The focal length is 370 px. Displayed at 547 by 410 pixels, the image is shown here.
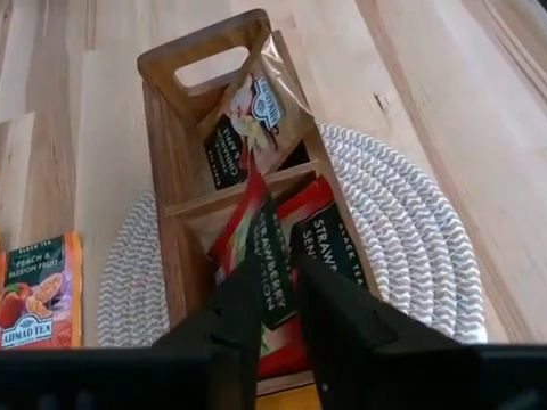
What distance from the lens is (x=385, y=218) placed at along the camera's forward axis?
19.1 cm

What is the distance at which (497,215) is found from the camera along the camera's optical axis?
0.611 ft

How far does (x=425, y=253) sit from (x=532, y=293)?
0.154ft

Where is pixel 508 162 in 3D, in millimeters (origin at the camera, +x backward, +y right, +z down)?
(-196, 121, -22)

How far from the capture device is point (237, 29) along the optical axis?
0.174 meters

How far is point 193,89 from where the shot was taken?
20.3 cm

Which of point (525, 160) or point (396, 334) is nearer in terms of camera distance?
point (396, 334)

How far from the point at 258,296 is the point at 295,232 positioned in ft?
0.234

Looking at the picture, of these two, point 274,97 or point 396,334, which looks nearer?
point 396,334

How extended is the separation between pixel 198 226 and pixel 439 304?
0.374ft

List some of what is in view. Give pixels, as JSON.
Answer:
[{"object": "red sachet", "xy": [263, 264]}]

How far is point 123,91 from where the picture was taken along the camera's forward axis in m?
0.279

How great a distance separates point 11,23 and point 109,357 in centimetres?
45.4

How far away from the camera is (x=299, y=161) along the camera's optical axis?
0.160 metres

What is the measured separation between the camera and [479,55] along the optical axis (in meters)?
0.225

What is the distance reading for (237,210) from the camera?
0.527ft

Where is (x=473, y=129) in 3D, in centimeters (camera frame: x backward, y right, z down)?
(-20.7, 10.9, -4.1)

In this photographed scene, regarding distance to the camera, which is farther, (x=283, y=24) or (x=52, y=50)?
(x=52, y=50)
